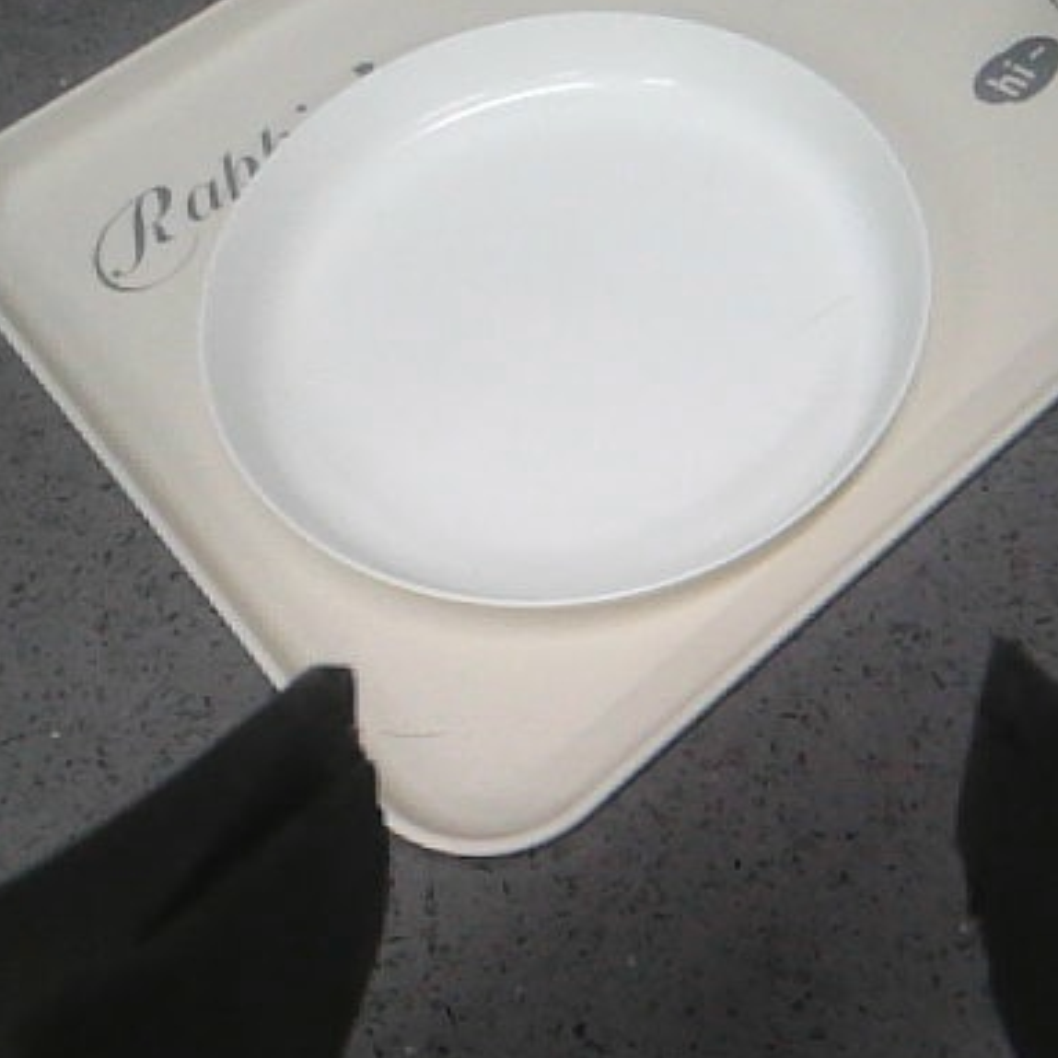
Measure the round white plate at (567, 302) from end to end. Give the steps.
Real size ≈ 18.2 cm
Opposite edges: (205, 309), (926, 309)
Apparent size = 926 - 205 = 721 px
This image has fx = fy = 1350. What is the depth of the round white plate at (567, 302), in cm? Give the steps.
Distance from the camera = focal length × real size / apparent size = 1350 × 18.2 / 721 = 34.1 cm
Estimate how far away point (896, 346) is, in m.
0.337
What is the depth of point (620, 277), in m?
0.360
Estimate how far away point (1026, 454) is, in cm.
32.7
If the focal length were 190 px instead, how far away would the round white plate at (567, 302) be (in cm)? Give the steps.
Distance from the camera = focal length × real size / apparent size = 190 × 18.2 / 721 = 4.8 cm
